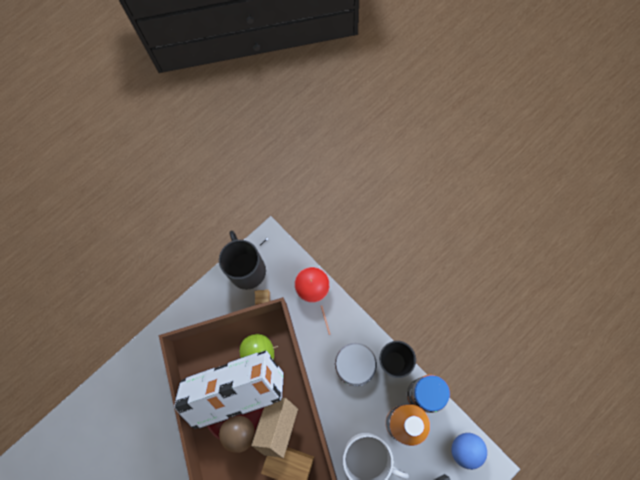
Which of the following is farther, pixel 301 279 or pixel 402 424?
pixel 301 279

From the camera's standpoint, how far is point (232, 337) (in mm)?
1189

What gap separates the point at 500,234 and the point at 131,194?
4.532 ft

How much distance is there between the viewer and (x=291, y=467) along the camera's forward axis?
1.05 metres

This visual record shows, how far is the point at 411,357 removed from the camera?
109.6cm

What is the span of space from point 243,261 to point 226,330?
0.15m

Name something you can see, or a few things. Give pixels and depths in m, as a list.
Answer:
- ball (469, 451): 1.046 m
- bottle (408, 424): 0.940 m

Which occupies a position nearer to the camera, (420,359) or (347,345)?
(347,345)

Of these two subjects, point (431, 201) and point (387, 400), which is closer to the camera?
point (387, 400)

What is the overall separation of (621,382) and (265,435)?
139.6 cm

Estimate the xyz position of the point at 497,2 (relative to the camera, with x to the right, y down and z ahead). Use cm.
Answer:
(73.2, -98.0, 232.7)

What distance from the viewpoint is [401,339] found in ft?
6.38

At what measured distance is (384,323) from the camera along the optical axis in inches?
77.28

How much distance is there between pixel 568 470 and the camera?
1.80 m

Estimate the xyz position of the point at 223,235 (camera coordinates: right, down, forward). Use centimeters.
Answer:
(-35.6, -1.7, 208.2)

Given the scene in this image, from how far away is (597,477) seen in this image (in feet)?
5.88

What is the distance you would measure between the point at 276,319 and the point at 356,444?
0.30 meters

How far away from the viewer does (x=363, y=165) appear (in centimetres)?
214.0
